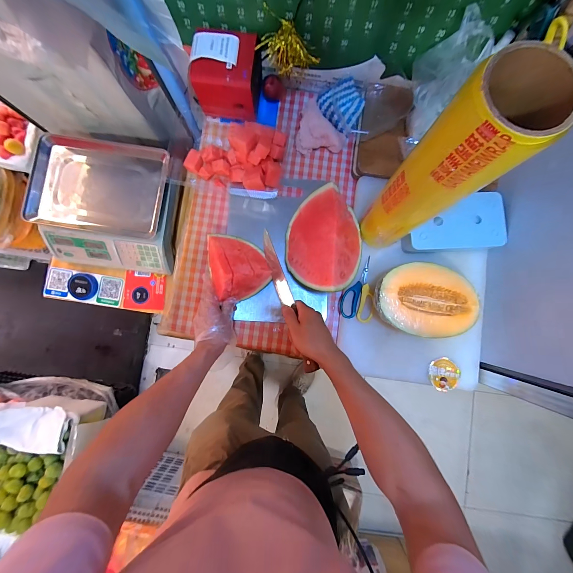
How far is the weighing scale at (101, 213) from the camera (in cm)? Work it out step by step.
Edges: (24, 196), (177, 215)
True span ~ 41.1 cm
Span in the image = sqrt((177 - 24)**2 + (215 - 196)**2) = 154 px
Focal length ~ 250 px
Distance from the camera = focal length * true span / span in the image = 250 * 41.1 / 154 = 66.7 cm
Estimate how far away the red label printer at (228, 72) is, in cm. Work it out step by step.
Edges: (223, 30), (223, 118)
True span ~ 18.8 cm
Span in the image = 118 - 30 = 88 px
Distance from the camera = focal length * true span / span in the image = 250 * 18.8 / 88 = 53.4 cm
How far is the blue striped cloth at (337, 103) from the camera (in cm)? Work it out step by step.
Edges: (328, 87), (356, 131)
True span ~ 12.2 cm
Span in the image = sqrt((356 - 328)**2 + (131 - 87)**2) = 52 px
Distance from the camera = focal length * true span / span in the image = 250 * 12.2 / 52 = 58.7 cm
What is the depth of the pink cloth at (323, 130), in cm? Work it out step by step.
Edges: (310, 99), (310, 152)
True span ~ 12.3 cm
Span in the image = 152 - 99 = 53 px
Distance from the camera = focal length * true span / span in the image = 250 * 12.3 / 53 = 58.0 cm
